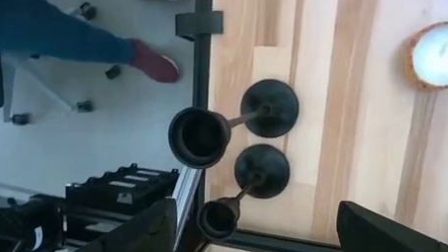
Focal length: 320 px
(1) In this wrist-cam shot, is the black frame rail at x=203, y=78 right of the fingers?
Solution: Nope
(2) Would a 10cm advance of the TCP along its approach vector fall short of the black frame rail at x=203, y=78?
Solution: Yep
